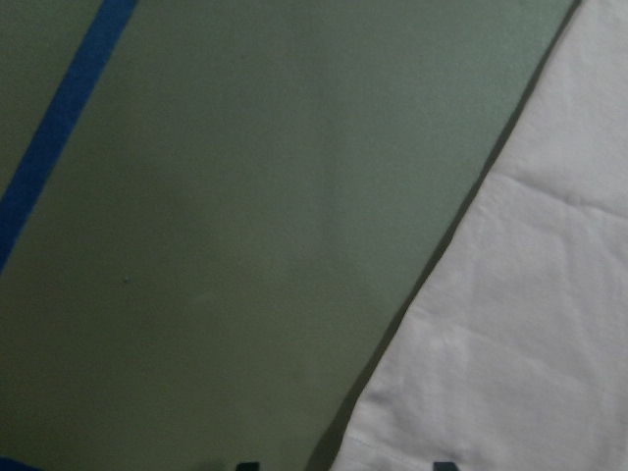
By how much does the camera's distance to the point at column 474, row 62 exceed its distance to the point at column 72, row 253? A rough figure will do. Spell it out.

Twenty-three millimetres.

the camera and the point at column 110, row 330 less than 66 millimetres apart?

No.

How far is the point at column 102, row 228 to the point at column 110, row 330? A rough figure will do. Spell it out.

Thirty-four millimetres.

